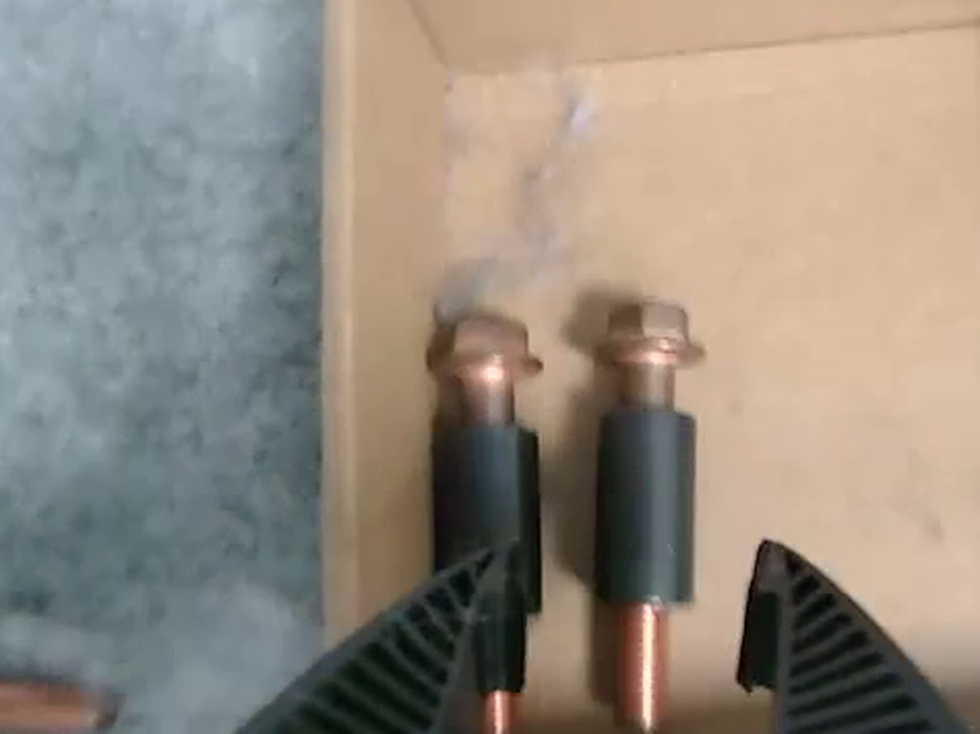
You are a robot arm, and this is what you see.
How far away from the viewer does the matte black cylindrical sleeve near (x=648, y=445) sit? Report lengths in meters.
0.17 meters.
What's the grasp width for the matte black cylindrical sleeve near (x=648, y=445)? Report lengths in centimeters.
2 centimeters.
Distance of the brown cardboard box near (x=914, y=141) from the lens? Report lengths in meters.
0.20 meters.
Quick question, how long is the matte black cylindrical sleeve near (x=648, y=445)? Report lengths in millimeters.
35 millimeters.
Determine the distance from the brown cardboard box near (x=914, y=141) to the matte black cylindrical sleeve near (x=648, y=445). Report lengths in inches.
3 inches.
